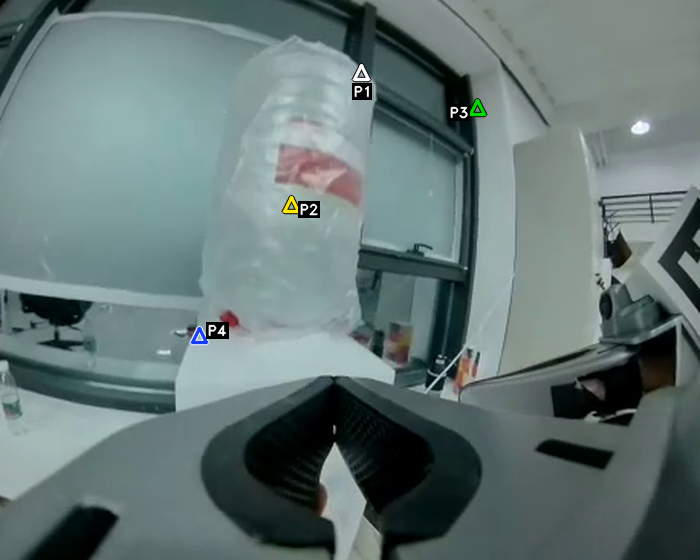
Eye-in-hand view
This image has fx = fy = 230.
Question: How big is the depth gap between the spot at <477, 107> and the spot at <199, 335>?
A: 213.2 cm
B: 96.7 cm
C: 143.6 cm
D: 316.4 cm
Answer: B

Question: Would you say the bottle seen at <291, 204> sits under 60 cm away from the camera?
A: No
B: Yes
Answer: B

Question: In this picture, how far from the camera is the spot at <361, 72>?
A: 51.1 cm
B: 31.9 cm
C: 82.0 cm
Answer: B

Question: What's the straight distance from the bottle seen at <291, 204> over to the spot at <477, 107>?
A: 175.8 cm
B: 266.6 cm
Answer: A

